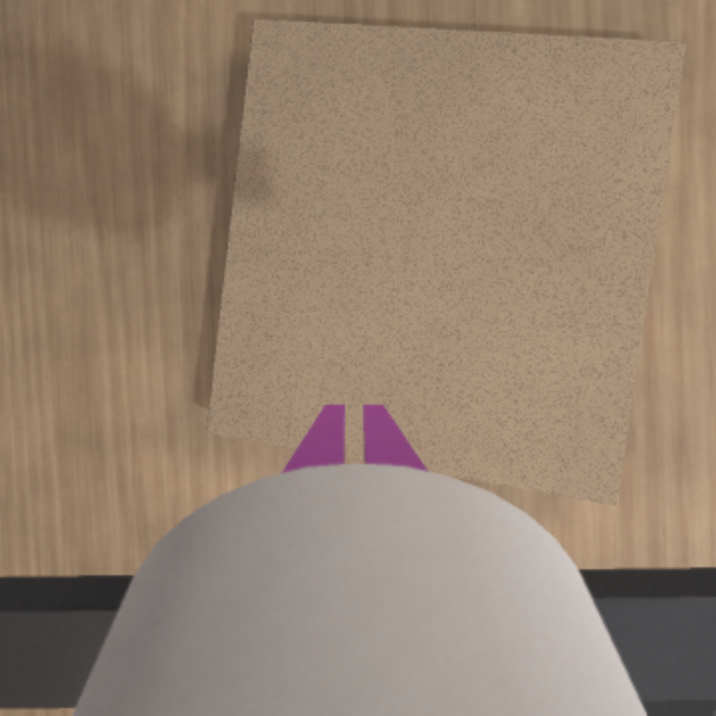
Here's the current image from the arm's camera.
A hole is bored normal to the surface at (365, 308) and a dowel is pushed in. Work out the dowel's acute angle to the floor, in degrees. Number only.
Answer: 90
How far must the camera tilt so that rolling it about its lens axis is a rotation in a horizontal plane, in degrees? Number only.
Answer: 11
